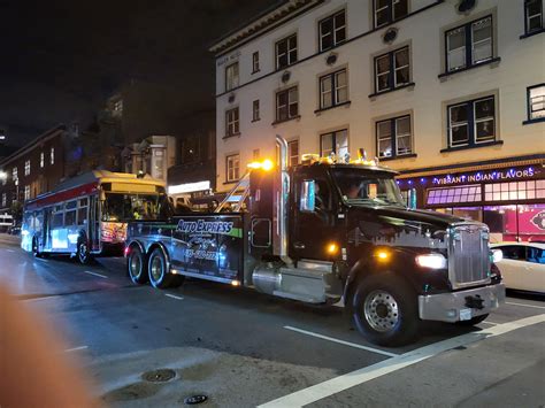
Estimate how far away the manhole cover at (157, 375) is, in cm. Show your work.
Endpoints: (141, 377), (176, 373)
Real size: about 39.8 cm
Apparent size = sqrt((176 - 141)^2 + (377 - 373)^2) = 35 px
Focal length: about 490 px
Distance from the camera = focal length * real size / apparent size = 490 * 39.8 / 35 = 557.2 cm
